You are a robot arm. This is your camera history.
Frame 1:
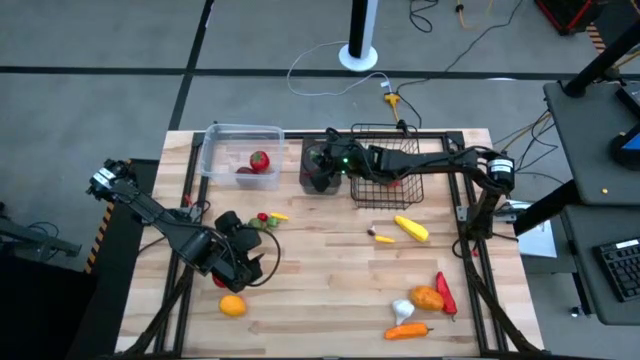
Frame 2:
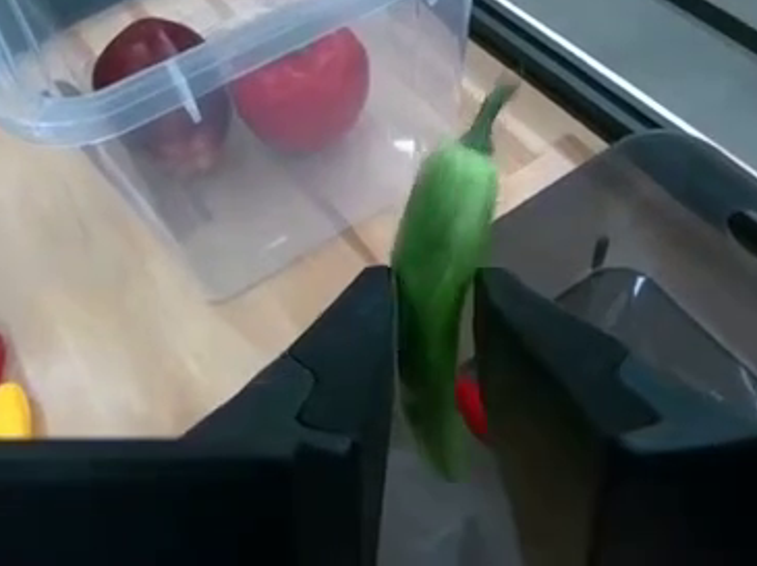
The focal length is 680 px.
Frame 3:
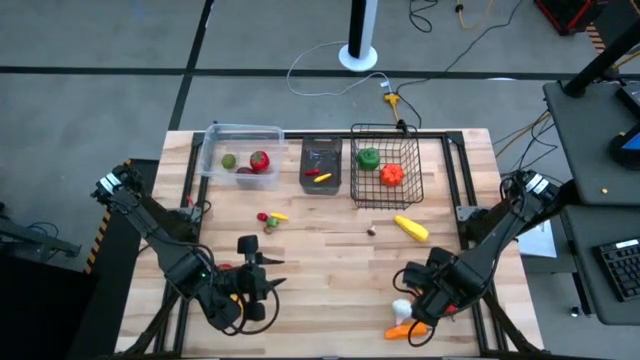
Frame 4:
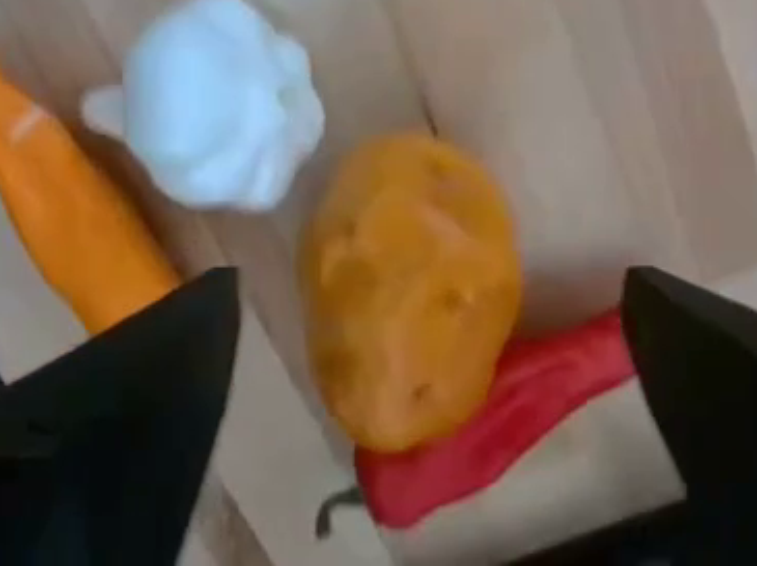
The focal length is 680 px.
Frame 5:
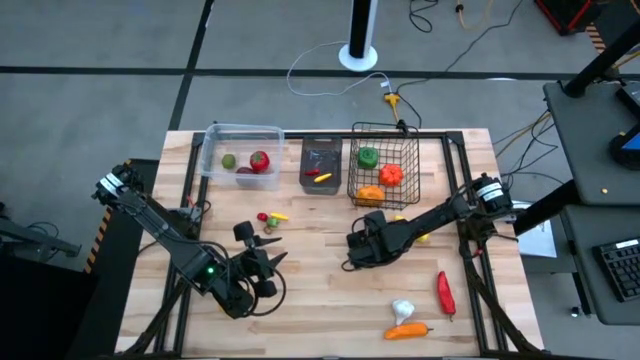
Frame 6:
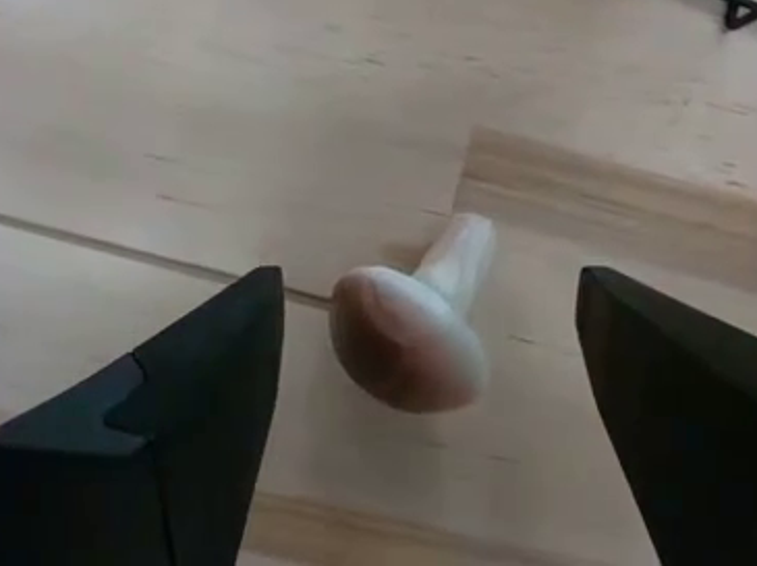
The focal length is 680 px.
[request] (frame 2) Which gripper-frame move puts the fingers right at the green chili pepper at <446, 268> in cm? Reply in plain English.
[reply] To get to the green chili pepper at <446, 268>: 0.1 cm to the left, 0.6 cm up and 0.0 cm forward.
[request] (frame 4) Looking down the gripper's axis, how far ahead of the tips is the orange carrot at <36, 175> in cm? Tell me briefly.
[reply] Around 8.8 cm to go.
